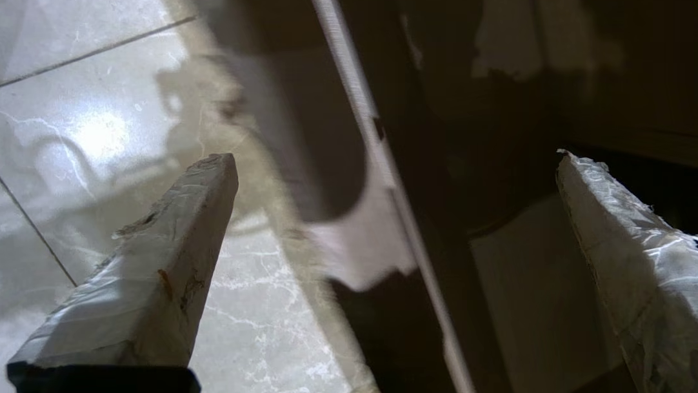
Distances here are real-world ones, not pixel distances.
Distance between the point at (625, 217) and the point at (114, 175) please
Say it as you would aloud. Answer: fifty centimetres
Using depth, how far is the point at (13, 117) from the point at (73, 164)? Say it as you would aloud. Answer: seven centimetres
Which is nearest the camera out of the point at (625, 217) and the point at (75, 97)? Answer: the point at (625, 217)
